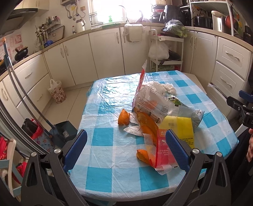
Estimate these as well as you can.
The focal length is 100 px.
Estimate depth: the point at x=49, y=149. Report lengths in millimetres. 551
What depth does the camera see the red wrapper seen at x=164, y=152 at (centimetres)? 15.3
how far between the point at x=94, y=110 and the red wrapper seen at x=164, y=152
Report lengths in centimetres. 24.9
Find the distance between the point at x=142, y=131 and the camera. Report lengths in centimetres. 23.9
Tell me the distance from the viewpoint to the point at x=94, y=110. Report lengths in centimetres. 31.7
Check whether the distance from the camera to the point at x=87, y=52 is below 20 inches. Nope.
